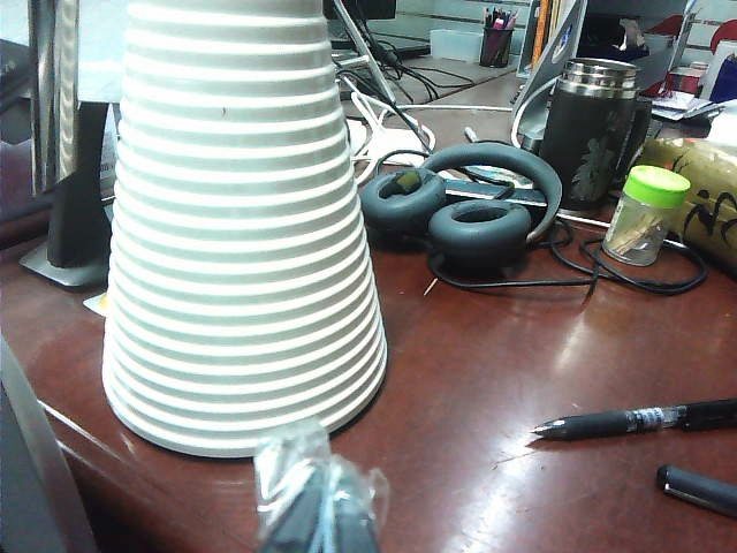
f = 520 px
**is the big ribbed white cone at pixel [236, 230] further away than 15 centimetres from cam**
Yes.

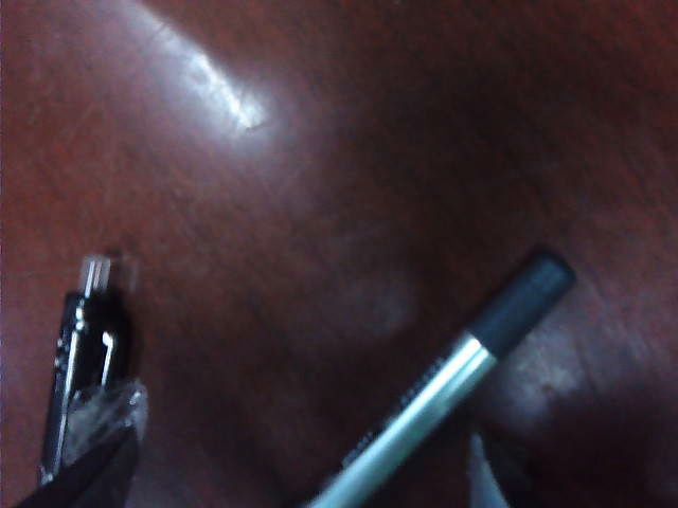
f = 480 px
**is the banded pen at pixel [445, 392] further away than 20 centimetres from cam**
No.

